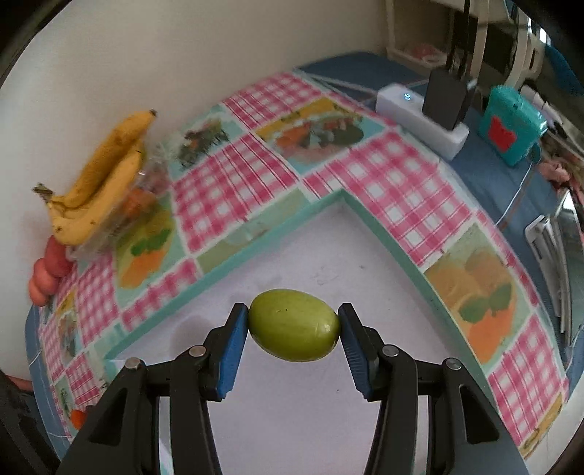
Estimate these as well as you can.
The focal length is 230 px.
The spot at pixel (236, 224) is at a depth of 19.8 cm.
The distance from the camera to the spot at pixel (256, 148) is 23.8 cm.
Taking depth into account, the spot at pixel (381, 237) and the spot at pixel (362, 71) are 32.4 cm apart.
Compared with the spot at pixel (290, 393), the spot at pixel (362, 71) is farther from the lens by 13.1 cm.
From the viewpoint of this photo, the spot at pixel (466, 201) is 16.7 cm away.
Between the spot at pixel (106, 319) and the spot at pixel (381, 237), the nearer to the camera turns out to be the spot at pixel (381, 237).
